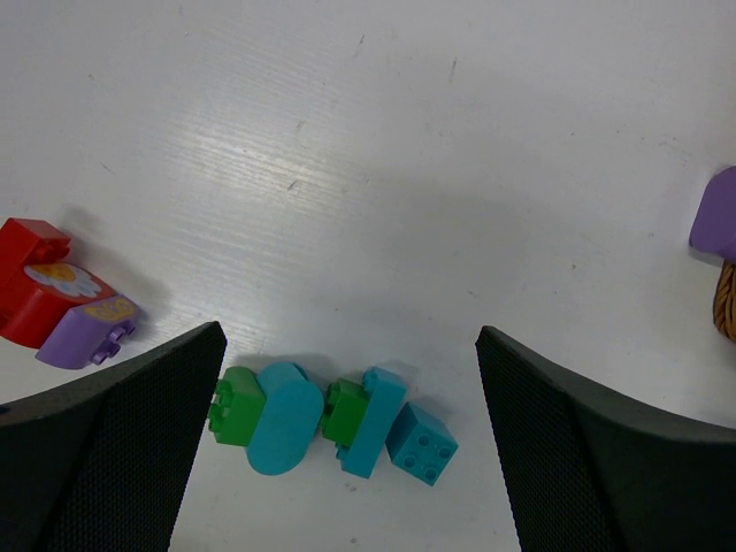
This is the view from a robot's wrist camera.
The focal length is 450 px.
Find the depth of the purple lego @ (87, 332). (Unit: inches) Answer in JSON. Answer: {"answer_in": 9.4}
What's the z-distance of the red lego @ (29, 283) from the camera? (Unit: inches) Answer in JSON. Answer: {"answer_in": 9.1}
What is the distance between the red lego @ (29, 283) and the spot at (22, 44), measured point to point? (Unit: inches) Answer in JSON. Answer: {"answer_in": 6.3}
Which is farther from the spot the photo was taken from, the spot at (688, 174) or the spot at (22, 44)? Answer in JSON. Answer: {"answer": "spot at (688, 174)"}
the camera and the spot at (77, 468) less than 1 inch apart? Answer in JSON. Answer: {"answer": false}
